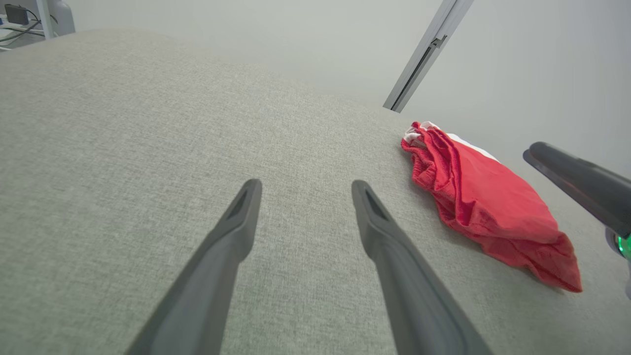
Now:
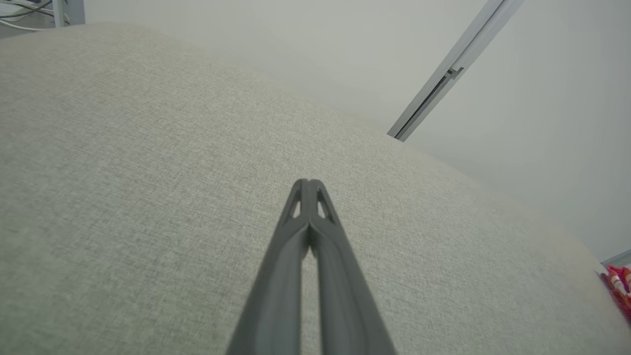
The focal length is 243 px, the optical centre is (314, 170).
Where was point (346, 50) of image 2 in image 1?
[331, 32]
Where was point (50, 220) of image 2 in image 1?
[90, 180]
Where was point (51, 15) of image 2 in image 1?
[40, 34]
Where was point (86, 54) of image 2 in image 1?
[91, 53]
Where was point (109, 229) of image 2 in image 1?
[141, 184]
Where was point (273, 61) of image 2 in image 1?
[262, 52]
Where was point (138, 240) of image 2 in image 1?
[167, 191]
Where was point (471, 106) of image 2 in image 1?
[459, 73]
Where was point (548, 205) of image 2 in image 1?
hidden
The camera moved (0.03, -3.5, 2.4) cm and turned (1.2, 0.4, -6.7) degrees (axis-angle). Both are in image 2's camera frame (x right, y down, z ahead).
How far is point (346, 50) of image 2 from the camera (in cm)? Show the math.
In image 1: (331, 32)
Lens distortion: small
Corrected for the turn = (331, 32) rotated by (-1.2, -0.4, 6.7) degrees = (345, 42)
Parallax in y = 42 - 50 = -8 px, too small to triangulate
Estimated depth ~ 62.6 cm
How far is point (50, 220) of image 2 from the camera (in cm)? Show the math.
In image 1: (90, 180)
Lens distortion: too large to triangulate
Estimated depth ~ 12.7 cm
